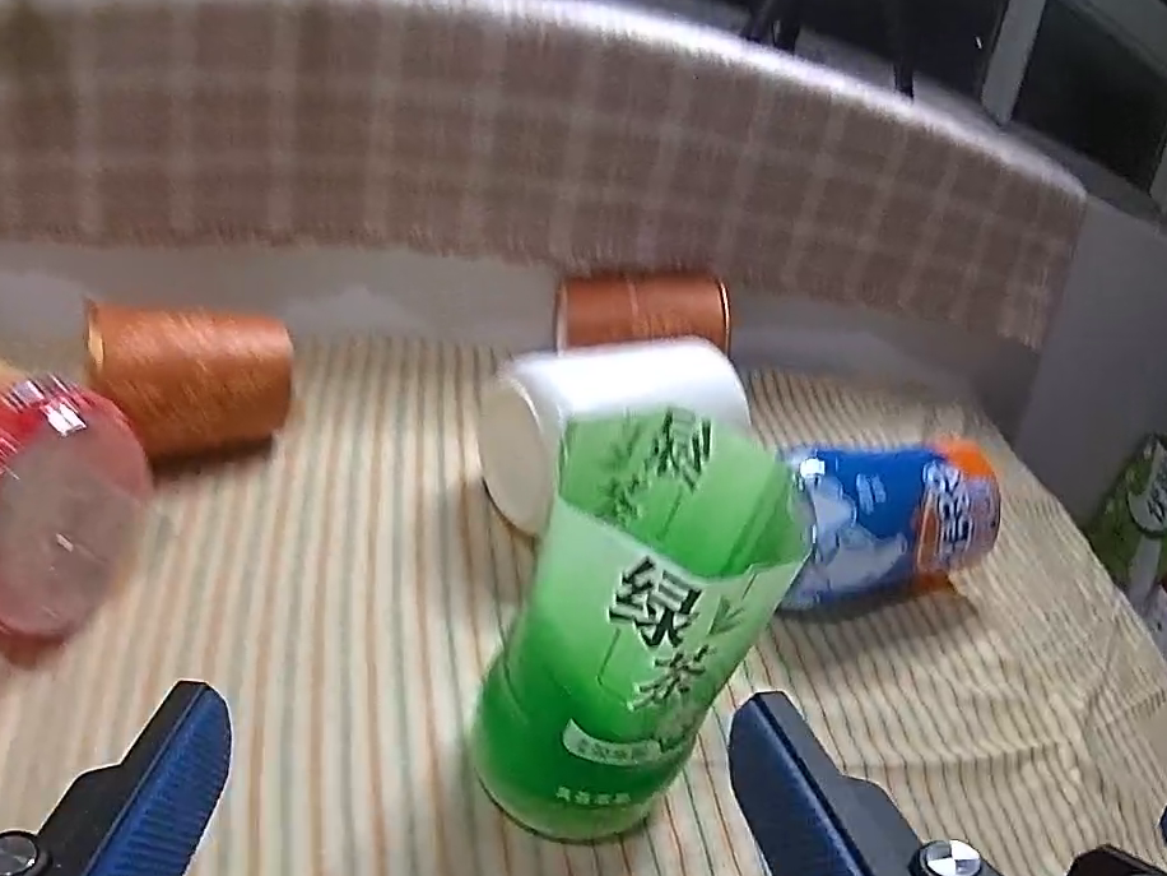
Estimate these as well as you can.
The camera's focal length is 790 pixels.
A gripper starting at the camera moves straight at a fixed speed. Which of the white smooth plastic cup at [535, 397] or the green cup at [621, 552] takes more time to reach?
1) the green cup 2) the white smooth plastic cup
Answer: 2
If you slide a card upward over the picture from the bottom, which of the green cup at [621, 552] or the white smooth plastic cup at [535, 397] disappears sooner?
1) the green cup 2) the white smooth plastic cup
Answer: 1
